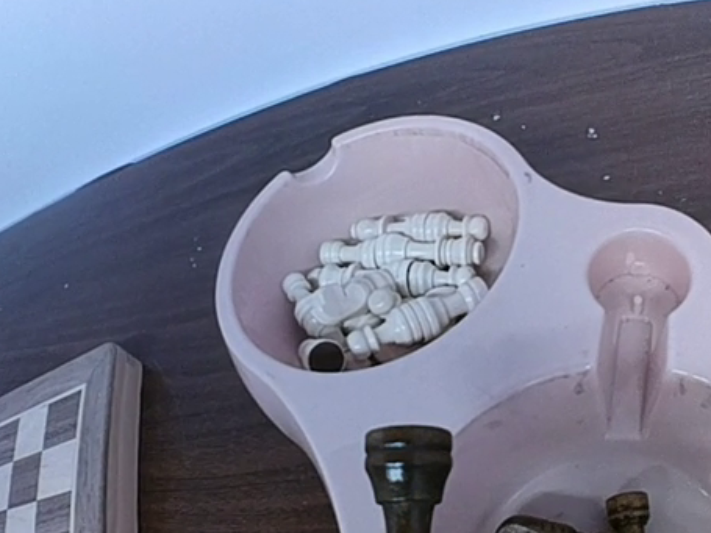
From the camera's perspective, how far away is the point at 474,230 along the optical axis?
0.229 meters

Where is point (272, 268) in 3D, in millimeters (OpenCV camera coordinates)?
(-38, 1, 245)

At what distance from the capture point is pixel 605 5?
34.6 cm

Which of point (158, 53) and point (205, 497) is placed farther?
point (158, 53)

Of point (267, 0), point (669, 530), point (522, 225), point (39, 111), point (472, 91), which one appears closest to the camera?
point (669, 530)

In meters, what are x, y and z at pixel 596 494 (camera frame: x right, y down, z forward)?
(0.078, 0.075, 0.150)

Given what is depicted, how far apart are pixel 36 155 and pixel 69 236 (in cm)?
13.7

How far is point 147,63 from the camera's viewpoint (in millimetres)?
415

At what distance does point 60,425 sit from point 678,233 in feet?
0.994

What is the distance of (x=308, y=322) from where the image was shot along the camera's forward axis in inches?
8.83

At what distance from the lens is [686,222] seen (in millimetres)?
150

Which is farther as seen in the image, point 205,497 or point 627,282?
point 205,497

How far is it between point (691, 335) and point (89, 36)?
1.555 feet

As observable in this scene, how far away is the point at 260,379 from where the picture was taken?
0.183 m

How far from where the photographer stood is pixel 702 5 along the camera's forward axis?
29.7 centimetres

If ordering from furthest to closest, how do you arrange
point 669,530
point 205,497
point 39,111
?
1. point 39,111
2. point 205,497
3. point 669,530

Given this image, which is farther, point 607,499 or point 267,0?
point 267,0

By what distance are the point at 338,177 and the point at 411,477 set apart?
0.183 meters

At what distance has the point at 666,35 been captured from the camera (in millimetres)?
289

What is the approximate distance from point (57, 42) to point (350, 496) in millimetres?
454

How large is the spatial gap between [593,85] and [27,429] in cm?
39.3

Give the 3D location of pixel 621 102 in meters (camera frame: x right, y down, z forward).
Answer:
(0.149, -0.096, 0.266)

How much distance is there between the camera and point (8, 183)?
52.1cm
